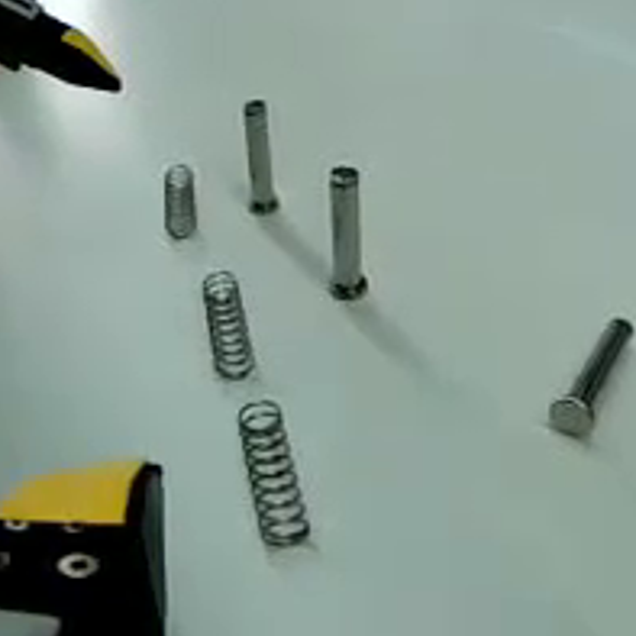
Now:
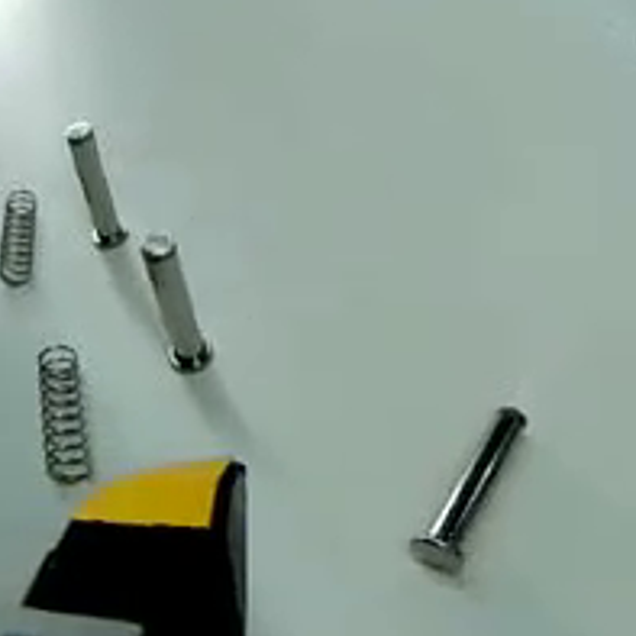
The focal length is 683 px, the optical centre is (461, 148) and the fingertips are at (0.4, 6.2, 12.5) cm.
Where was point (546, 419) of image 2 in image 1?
out of view
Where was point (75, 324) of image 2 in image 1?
[233, 266]
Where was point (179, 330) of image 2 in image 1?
[345, 261]
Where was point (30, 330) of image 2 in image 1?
[192, 269]
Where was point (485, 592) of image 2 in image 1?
[609, 453]
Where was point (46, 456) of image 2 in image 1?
[214, 358]
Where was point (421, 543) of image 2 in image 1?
[562, 404]
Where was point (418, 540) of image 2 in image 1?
[560, 402]
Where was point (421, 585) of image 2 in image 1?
[553, 447]
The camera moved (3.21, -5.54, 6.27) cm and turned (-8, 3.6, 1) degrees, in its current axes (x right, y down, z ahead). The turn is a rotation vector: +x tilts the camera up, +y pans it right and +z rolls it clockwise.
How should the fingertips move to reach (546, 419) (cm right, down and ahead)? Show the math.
Same point in image 1: out of view, so can't triangulate
Estimated depth ≈ 22.3 cm
Right of the camera ≈ 2.9 cm
Down from the camera ≈ 9.4 cm
From the fingertips = (right, down, depth) − fingertips = (2.9, 9.4, 22.3) − (0.4, 6.2, 12.5) = (2.5, 3.2, 9.8) cm
Would the fingertips close on that exact spot? no
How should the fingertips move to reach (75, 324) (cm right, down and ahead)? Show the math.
Same point in image 1: (233, 266)
Lens distortion: too large to triangulate
Estimated depth ≈ 23.3 cm
Right of the camera ≈ -15.3 cm
Down from the camera ≈ 7.0 cm
From the fingertips = (right, down, depth) − fingertips = (-15.3, 7.0, 23.3) − (0.4, 6.2, 12.5) = (-15.7, 0.8, 10.8) cm
Would the fingertips close on that exact spot? no
